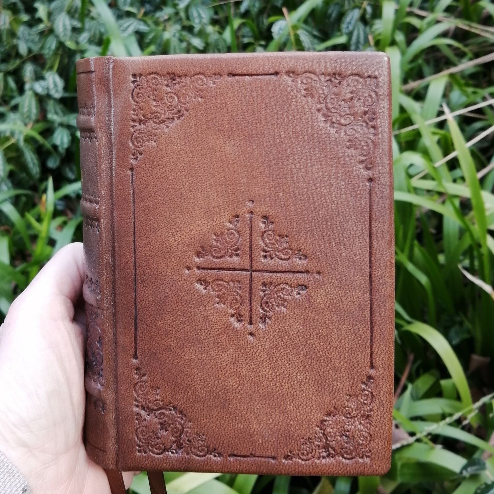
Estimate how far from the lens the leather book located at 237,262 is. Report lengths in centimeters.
Estimated at 25.7 cm.
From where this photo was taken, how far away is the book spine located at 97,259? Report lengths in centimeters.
The camera is 25.3 cm from the book spine located at 97,259.
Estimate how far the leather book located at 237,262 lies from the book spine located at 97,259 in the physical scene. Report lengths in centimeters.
They're about 5.4 cm apart.
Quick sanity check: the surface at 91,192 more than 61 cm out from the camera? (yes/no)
no
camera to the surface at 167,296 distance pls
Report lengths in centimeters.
25.5 cm.
